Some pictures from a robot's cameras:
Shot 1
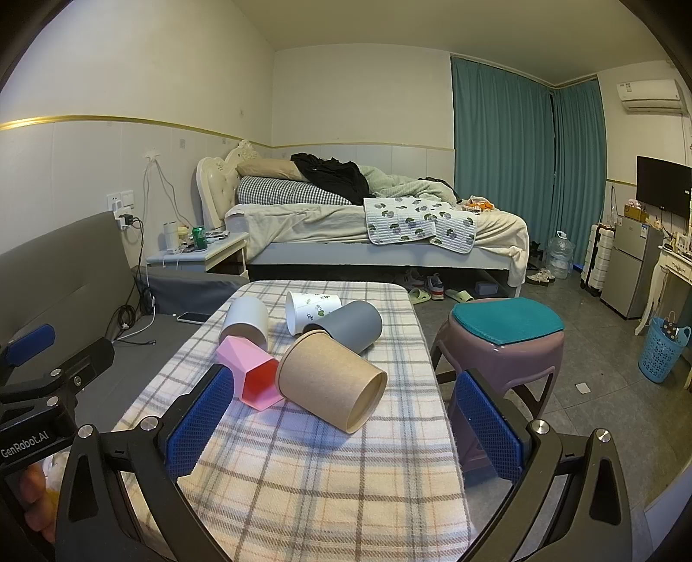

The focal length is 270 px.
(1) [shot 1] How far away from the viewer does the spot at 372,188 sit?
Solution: 189cm
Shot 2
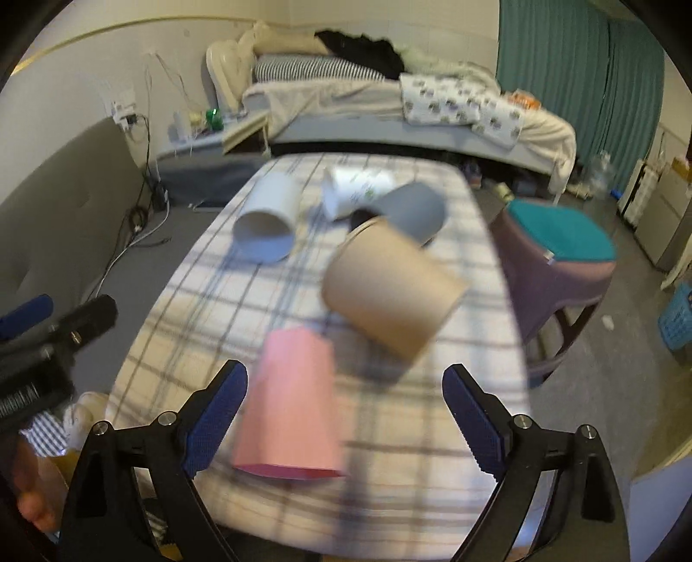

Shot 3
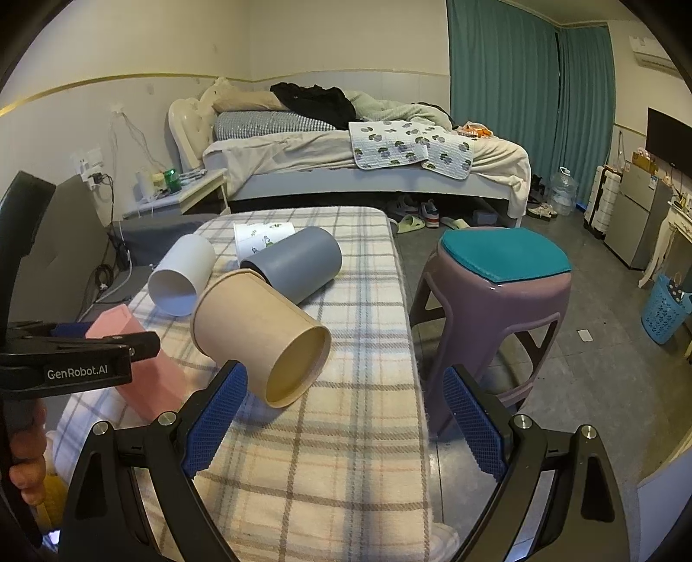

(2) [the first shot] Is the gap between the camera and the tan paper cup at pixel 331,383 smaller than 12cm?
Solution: no
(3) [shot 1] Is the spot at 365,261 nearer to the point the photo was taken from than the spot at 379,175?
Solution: yes
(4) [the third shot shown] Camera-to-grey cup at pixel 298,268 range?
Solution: 27cm
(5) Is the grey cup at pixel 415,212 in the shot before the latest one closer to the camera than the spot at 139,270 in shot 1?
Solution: yes
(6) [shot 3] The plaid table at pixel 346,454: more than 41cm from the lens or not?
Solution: no
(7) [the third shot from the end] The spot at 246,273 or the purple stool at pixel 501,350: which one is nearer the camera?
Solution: the purple stool at pixel 501,350
